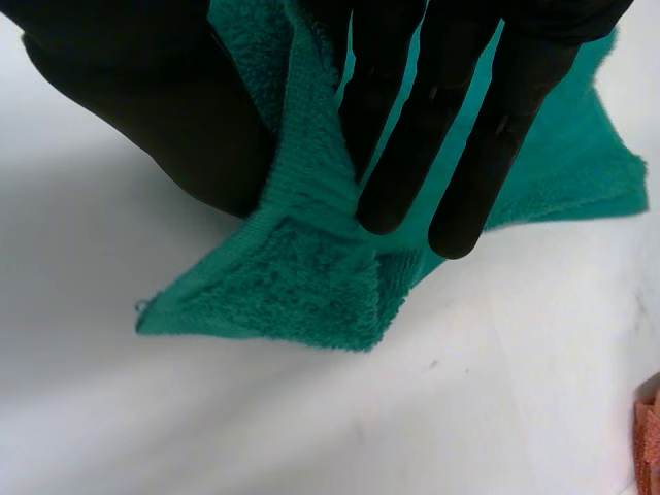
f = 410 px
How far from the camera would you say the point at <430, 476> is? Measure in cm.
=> 21.7 cm.
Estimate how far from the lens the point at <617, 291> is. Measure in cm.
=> 30.4 cm.
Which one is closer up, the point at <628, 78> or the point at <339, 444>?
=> The point at <339, 444>.
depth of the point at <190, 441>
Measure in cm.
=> 18.0 cm.
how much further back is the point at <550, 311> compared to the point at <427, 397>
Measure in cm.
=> 4.9 cm.
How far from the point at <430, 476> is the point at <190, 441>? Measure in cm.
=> 12.8 cm.
